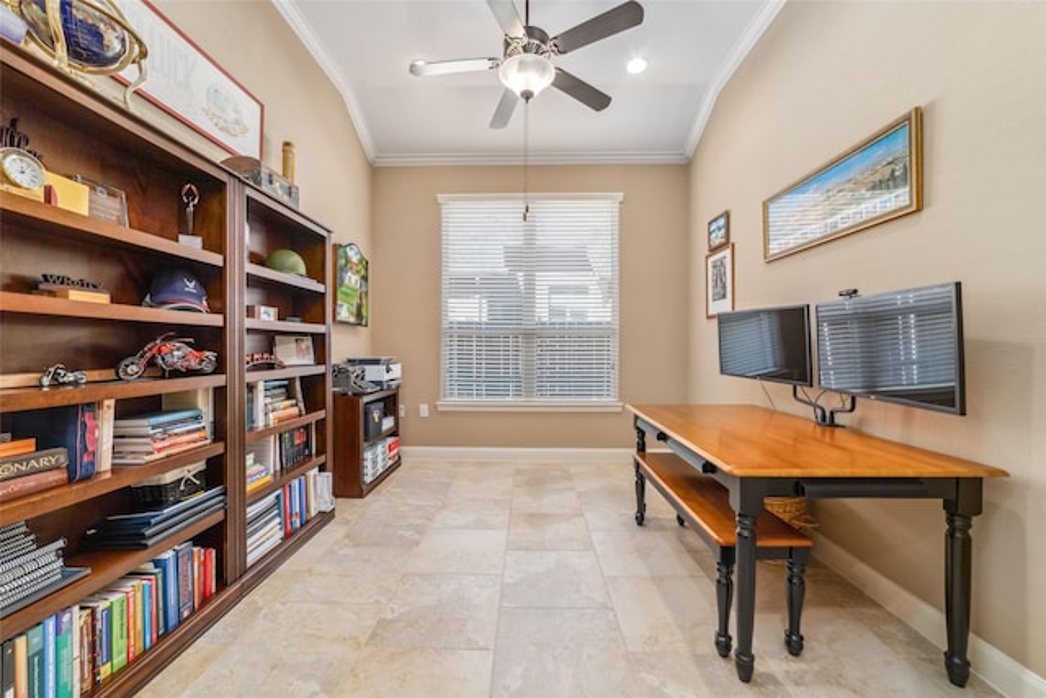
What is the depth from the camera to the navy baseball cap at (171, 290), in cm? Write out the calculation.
Opposite edges: (142, 302), (209, 308)
True span across the view ≈ 25.9 cm
Span in the image = √((209 − 142)² + (308 − 302)²) = 67 px
Focal length ≈ 380 px
Depth = focal length × true span ÷ span in the image = 380 × 25.9 ÷ 67 = 146.9 cm
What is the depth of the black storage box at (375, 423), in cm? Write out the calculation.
Opposite edges: (371, 402), (371, 441)
True span across the view ≈ 30.4 cm
Span in the image = 441 − 402 = 39 px
Depth = focal length × true span ÷ span in the image = 380 × 30.4 ÷ 39 = 296.2 cm
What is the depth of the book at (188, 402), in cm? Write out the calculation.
Opposite edges: (162, 408), (215, 408)
True span across the view ≈ 21.5 cm
Span in the image = 215 − 162 = 53 px
Depth = focal length × true span ÷ span in the image = 380 × 21.5 ÷ 53 = 154.2 cm
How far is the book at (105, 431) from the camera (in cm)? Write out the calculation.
Opposite edges: (106, 399), (102, 473)
True span across the view ≈ 23.4 cm
Span in the image = √((106 − 102)² + (473 − 399)²) = 74 px
Depth = focal length × true span ÷ span in the image = 380 × 23.4 ÷ 74 = 120.2 cm
